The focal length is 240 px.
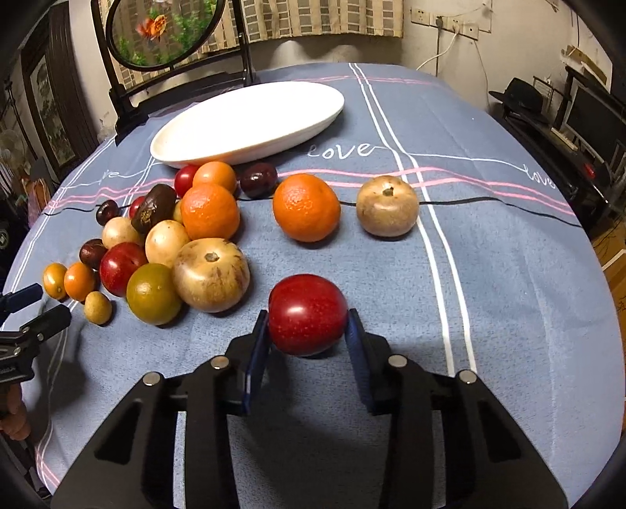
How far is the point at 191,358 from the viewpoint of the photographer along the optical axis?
0.114 meters

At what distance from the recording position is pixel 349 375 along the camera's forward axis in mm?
105

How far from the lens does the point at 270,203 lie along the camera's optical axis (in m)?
0.183

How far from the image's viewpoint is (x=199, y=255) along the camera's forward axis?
0.121 meters

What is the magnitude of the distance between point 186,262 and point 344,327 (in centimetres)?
8.7

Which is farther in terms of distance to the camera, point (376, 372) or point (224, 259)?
point (224, 259)

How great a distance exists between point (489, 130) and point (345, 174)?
24.9 centimetres

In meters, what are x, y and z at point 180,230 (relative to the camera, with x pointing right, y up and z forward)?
(-0.087, 0.017, 0.145)

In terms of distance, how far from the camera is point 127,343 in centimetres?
12.0

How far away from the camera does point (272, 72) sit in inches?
18.77

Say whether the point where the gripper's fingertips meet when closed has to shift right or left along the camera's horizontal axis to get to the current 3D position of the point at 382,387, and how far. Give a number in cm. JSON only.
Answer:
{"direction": "right", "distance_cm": 2.2}

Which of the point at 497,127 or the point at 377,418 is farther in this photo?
the point at 497,127

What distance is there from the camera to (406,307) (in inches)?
4.84

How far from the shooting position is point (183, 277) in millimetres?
114

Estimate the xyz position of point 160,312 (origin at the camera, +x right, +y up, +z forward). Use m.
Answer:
(-0.085, -0.032, 0.114)

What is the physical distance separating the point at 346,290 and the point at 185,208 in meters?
0.113

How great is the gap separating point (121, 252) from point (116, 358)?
0.244 ft

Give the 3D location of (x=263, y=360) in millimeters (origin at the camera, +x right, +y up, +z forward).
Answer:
(-19, -42, 90)

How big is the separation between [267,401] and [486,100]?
141.7 cm

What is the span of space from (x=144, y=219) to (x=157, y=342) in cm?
8.9

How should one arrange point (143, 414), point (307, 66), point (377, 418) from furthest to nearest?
point (307, 66) → point (377, 418) → point (143, 414)

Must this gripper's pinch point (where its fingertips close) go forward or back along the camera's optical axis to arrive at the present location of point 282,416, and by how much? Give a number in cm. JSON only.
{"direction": "back", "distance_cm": 3.4}

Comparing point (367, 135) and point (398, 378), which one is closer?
point (398, 378)

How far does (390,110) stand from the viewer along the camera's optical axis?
0.867 feet

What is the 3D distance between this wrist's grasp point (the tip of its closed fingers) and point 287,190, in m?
0.077

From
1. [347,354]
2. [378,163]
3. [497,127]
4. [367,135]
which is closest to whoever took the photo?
[347,354]

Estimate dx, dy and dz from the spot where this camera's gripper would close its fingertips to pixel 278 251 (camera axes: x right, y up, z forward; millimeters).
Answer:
(-21, 40, 26)
